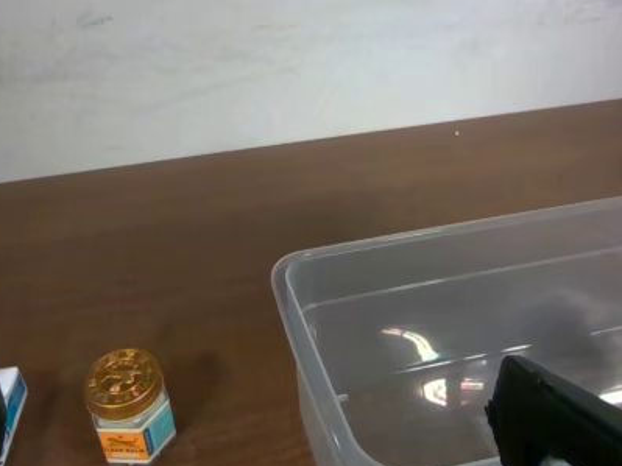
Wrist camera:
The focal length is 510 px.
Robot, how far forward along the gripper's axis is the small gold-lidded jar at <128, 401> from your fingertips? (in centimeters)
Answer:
Close to 10.9 centimeters.
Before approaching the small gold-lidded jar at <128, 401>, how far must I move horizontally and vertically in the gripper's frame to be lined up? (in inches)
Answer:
Shift 2.4 inches left and 4.8 inches down.
